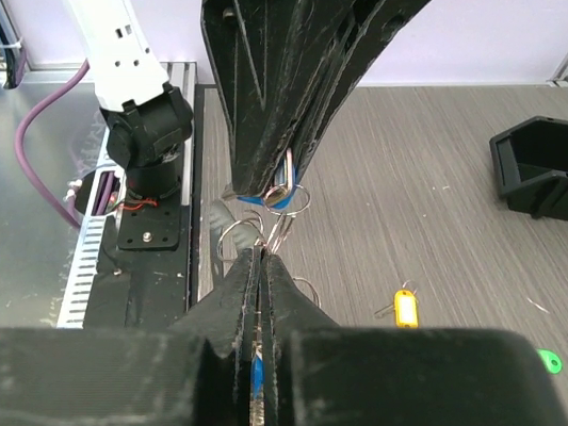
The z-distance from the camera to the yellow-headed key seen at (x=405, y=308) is 44.7 cm.
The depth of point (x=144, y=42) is 39.5 cm.
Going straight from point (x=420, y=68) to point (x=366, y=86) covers 14.2 cm.
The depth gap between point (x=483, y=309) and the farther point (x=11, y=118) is 14.6 cm.
